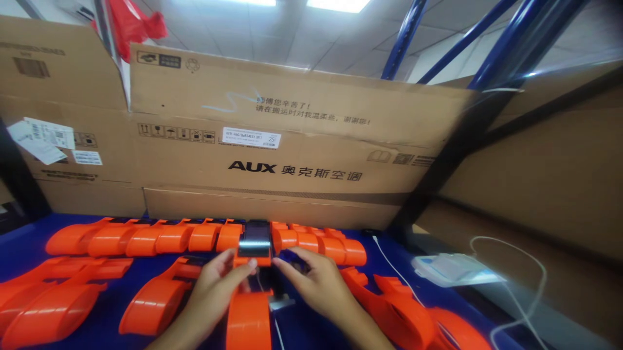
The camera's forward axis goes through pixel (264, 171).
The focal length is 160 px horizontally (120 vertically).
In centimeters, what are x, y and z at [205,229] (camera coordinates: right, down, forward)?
(-14.3, 18.6, 37.7)

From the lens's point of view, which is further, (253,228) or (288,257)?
(253,228)

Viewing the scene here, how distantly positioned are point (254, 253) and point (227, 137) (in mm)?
330

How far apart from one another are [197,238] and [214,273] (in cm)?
14.4

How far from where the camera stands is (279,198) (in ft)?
1.63

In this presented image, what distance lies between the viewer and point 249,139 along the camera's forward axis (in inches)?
15.56

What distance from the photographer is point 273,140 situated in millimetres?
399

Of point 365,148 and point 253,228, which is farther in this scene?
point 253,228

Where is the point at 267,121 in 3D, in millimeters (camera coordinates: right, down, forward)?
(9, -162, 380)

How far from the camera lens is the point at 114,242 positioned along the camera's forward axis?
0.34 metres

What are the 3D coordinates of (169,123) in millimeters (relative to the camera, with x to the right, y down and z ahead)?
(-223, -152, 369)

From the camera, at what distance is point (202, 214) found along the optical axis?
51.7 cm

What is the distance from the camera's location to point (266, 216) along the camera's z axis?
0.54m

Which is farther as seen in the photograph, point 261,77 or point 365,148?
point 365,148

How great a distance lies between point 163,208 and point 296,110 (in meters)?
0.55

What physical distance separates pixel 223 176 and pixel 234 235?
0.20m

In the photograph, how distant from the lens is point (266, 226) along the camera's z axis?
0.50 metres

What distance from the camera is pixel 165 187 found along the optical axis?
0.46m

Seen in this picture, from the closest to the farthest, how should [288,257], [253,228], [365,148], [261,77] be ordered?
[288,257]
[261,77]
[365,148]
[253,228]

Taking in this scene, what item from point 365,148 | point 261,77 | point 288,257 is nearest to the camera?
point 288,257

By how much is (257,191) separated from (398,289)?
39.8 cm

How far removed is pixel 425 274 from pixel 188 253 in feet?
1.89

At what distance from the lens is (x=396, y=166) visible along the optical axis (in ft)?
1.47
